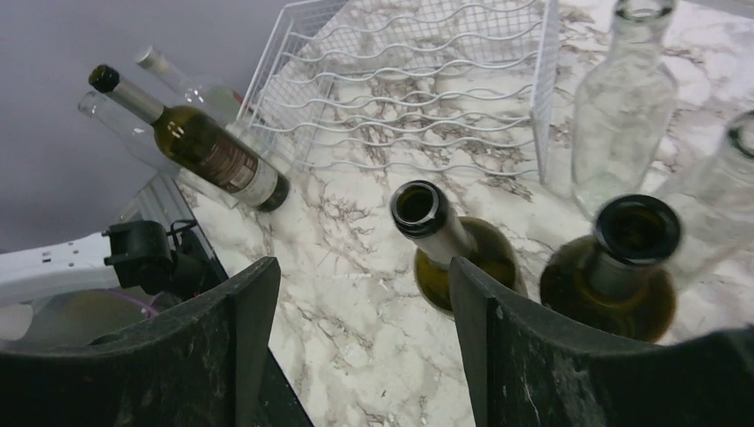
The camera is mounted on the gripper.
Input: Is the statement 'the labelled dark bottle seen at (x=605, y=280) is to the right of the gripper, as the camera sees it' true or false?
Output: true
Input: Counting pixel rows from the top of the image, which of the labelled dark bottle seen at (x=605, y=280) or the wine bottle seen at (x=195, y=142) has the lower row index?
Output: the wine bottle
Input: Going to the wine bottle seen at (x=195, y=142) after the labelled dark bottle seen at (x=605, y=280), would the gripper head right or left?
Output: left
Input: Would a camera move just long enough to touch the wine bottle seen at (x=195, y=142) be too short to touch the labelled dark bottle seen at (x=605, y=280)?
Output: no
